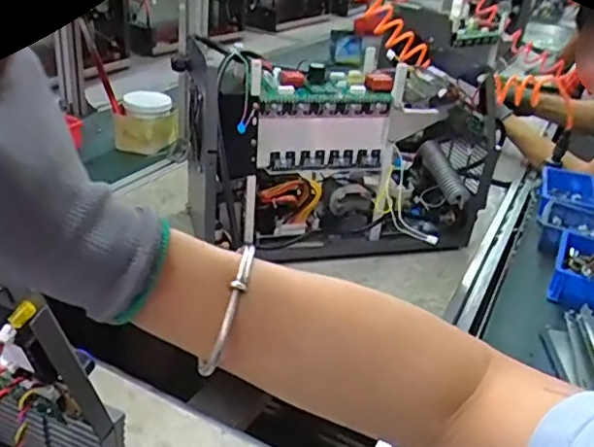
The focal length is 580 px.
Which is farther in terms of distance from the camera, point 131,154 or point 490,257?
point 131,154

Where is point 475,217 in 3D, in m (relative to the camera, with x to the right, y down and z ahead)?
(0.307, -0.011, 1.001)

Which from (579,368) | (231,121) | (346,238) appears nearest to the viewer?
(579,368)

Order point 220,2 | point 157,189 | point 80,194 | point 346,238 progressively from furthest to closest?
point 220,2 > point 157,189 > point 346,238 > point 80,194

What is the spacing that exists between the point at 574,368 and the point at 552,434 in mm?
531

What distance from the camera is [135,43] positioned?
1928 millimetres

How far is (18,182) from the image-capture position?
19.6 centimetres

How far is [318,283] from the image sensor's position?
0.890ft

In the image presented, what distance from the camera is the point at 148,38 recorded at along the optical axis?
1.903m

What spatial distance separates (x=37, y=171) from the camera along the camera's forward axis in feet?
0.672

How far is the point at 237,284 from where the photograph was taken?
253 millimetres

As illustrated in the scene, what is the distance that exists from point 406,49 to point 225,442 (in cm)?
97.0

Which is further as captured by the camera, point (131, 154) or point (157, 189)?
point (131, 154)

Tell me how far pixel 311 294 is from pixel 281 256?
66.3 cm

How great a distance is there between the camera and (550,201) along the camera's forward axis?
3.576ft

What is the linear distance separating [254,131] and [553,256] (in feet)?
1.670

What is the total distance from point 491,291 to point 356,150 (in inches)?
11.74

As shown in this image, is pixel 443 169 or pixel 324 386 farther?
pixel 443 169

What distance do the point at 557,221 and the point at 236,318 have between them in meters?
0.895

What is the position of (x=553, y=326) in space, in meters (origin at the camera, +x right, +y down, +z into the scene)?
(0.340, 0.135, 0.768)

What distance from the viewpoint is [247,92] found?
2.629ft

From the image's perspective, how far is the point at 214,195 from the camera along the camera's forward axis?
31.93 inches

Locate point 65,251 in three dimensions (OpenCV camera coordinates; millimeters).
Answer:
(-87, 10, 218)
